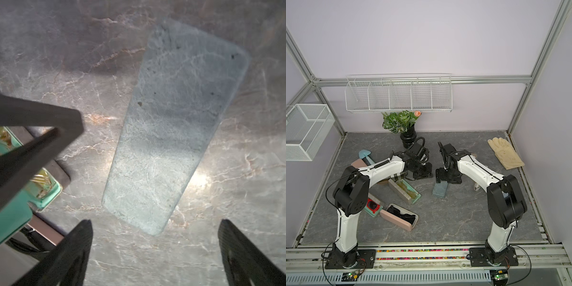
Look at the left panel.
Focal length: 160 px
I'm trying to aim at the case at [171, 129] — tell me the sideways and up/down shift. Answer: 2 cm to the right, then 3 cm up
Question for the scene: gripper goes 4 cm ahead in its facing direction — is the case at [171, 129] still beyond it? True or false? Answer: true
